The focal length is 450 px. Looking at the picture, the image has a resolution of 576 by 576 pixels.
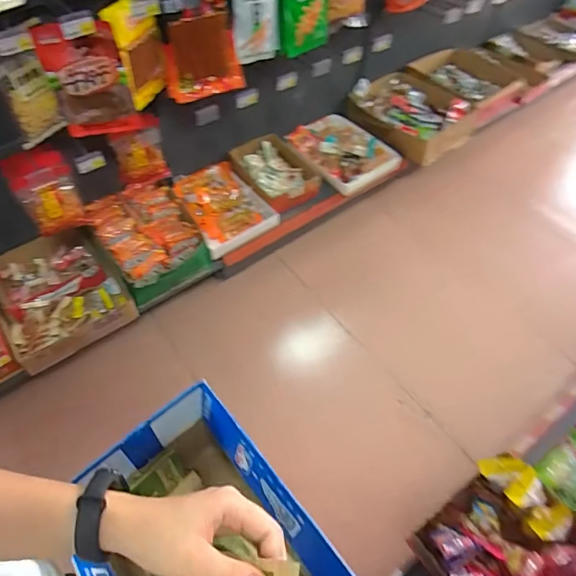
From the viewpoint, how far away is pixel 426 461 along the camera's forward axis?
4.398 ft

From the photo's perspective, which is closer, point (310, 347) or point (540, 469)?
point (540, 469)

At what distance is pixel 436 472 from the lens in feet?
4.246

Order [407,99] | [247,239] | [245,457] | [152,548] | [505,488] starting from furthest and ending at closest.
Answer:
[407,99] > [247,239] > [505,488] > [245,457] > [152,548]

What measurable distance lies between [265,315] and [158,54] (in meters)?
1.384

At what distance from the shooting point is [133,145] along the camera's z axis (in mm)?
1185

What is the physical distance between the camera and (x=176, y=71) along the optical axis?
1140mm

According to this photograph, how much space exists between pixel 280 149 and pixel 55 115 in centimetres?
81.9

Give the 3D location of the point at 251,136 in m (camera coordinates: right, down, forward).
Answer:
(-0.155, -0.621, 1.769)

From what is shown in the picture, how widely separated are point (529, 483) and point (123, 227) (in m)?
1.203

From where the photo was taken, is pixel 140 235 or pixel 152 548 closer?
pixel 152 548

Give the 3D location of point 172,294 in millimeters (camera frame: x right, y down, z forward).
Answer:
(-370, 16, 1392)

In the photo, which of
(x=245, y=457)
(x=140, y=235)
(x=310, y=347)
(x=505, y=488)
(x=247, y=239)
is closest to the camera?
(x=245, y=457)

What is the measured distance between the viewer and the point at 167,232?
130.3 cm

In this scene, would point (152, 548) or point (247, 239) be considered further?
point (247, 239)

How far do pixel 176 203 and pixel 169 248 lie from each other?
194 mm

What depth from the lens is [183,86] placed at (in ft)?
3.735

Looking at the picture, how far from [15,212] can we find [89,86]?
454 millimetres

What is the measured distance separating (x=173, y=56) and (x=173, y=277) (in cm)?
60.9

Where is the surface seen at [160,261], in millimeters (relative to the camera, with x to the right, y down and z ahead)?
(-370, -79, 1258)

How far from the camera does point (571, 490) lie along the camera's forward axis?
1.086 metres

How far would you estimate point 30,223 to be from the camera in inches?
48.22

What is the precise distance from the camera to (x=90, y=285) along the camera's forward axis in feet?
4.285
